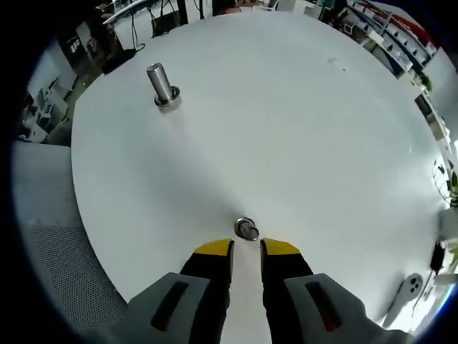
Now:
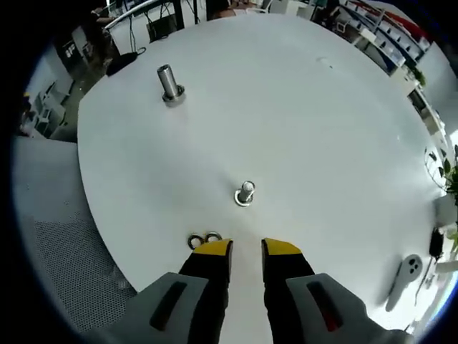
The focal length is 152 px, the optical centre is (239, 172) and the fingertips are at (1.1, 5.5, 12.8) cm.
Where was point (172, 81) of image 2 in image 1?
[164, 82]
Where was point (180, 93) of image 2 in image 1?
[175, 96]
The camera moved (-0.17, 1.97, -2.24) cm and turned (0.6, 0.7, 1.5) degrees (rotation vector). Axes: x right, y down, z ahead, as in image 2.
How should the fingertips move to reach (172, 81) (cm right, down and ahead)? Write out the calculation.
Same point in image 1: (164, 82)
Lens distortion: too large to triangulate
Estimated depth ≈ 16.2 cm
Right of the camera ≈ -9.1 cm
Down from the camera ≈ -12.3 cm
From the fingertips = (right, down, depth) - fingertips = (-9.1, -12.3, 16.2) - (1.1, 5.5, 12.8) = (-10.2, -17.8, 3.4) cm
Is that point where the fingertips would close? no
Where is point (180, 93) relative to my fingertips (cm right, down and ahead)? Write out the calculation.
Same point in image 1: (175, 96)
Lens distortion: too large to triangulate
Estimated depth ≈ 18.7 cm
Right of the camera ≈ -8.6 cm
Down from the camera ≈ -11.5 cm
From the fingertips = (right, down, depth) - fingertips = (-8.6, -11.5, 18.7) - (1.1, 5.5, 12.8) = (-9.7, -17.0, 5.9) cm
Is that point where the fingertips would close? no
